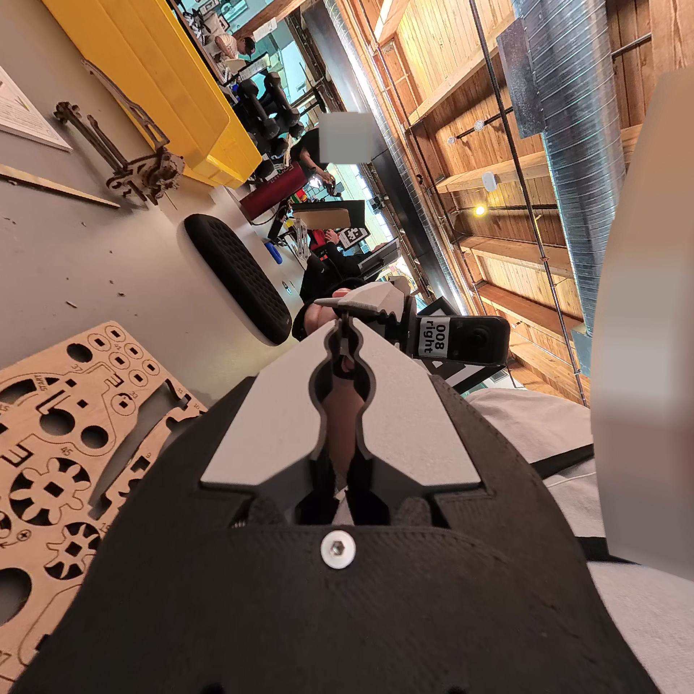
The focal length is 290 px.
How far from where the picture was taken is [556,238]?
389.0 centimetres

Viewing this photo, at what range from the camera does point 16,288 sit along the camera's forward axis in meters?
0.127

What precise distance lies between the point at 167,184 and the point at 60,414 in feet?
0.712

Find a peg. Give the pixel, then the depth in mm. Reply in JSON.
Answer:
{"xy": [346, 321], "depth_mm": 132}

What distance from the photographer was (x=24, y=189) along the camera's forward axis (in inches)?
6.23

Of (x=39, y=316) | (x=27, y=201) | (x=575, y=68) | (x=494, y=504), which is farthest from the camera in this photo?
(x=575, y=68)

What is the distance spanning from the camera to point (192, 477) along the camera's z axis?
0.066 m

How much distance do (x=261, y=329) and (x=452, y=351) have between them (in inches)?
8.80

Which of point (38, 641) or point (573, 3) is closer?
point (38, 641)

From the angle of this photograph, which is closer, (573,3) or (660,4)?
(660,4)

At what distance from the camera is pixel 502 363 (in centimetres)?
25.1

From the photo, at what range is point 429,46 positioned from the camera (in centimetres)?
417.7

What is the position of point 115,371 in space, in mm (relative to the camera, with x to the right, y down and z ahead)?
(-114, 12, 143)

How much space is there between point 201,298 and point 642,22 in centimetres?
364.2

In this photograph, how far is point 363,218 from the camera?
135.4 centimetres

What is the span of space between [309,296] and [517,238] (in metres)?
4.275

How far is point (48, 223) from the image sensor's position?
0.160 metres

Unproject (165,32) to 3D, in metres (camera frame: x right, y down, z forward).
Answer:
(-0.193, -0.335, 0.310)
